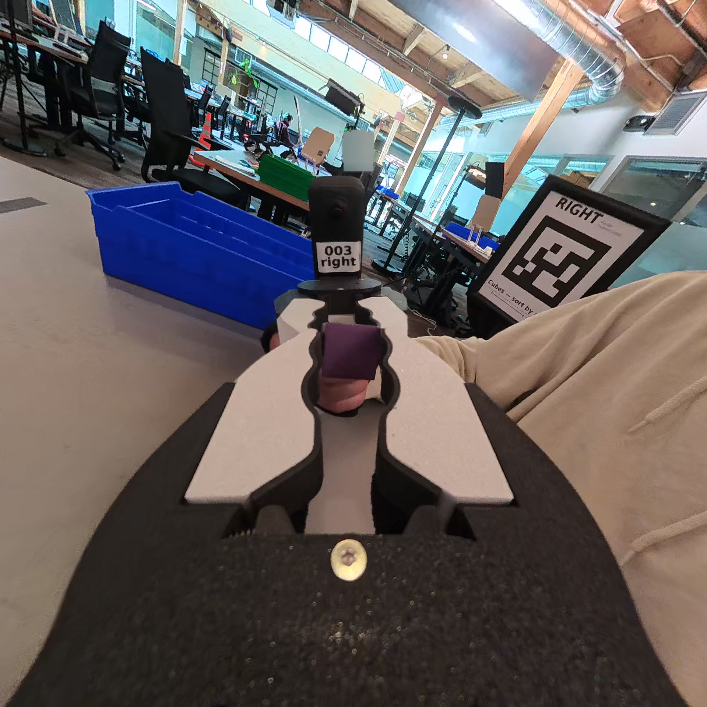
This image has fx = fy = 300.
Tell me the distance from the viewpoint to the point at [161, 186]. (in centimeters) approx. 46.9 cm
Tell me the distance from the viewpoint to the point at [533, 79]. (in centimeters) approx. 339.1 cm
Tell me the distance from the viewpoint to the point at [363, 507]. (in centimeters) approx. 28.2 cm
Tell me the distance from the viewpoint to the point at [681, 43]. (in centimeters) approx. 293.4 cm
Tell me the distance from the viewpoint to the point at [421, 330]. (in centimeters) approx. 281.0 cm
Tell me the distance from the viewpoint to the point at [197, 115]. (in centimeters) approx. 476.0 cm
